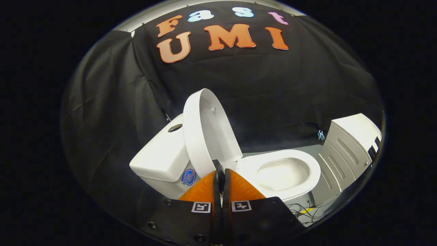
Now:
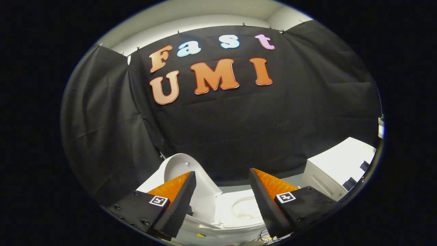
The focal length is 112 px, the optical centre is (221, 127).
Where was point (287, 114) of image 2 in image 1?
[303, 80]
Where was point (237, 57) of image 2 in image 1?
[253, 24]
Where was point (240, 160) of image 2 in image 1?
[254, 122]
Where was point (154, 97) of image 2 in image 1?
[161, 58]
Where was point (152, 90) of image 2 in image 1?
[159, 51]
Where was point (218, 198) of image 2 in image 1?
[239, 163]
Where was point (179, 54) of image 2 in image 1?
[190, 20]
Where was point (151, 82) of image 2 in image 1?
[158, 45]
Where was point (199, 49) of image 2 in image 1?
[212, 15]
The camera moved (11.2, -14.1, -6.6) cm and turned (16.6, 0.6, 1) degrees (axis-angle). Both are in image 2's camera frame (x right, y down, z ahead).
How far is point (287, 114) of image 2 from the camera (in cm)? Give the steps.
Same point in image 1: (303, 80)
Lens distortion: too large to triangulate
Estimated depth: about 94.1 cm
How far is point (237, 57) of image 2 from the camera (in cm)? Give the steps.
Same point in image 1: (253, 24)
Lens distortion: too large to triangulate
Estimated depth: about 87.7 cm
